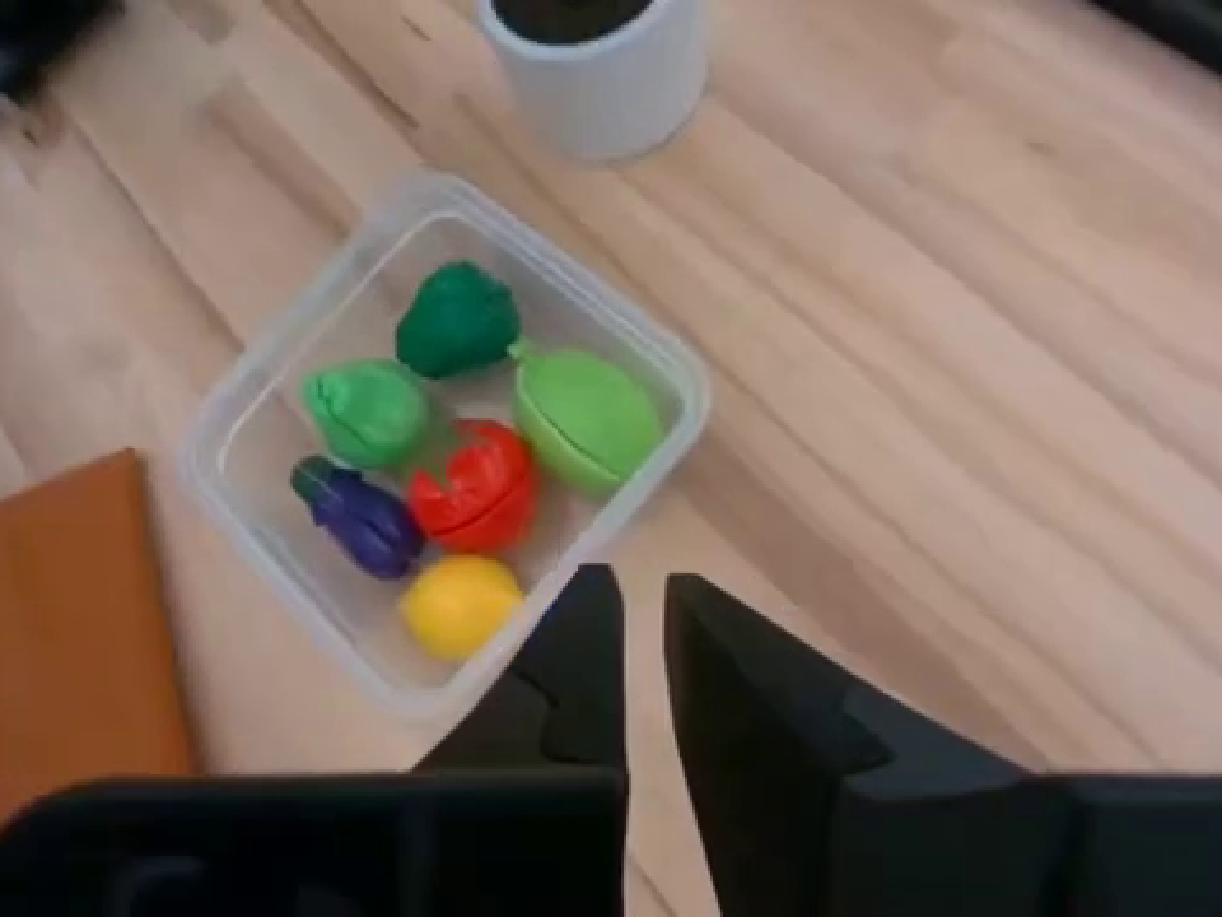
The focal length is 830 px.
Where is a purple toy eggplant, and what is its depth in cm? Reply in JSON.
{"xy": [357, 510], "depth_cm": 34.5}
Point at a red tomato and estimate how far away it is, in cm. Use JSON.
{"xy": [474, 510], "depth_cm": 31.4}
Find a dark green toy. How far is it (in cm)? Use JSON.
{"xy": [459, 332], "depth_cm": 34.8}
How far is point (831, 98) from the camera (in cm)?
38.0
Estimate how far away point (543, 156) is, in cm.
41.4
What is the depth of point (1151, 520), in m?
0.300
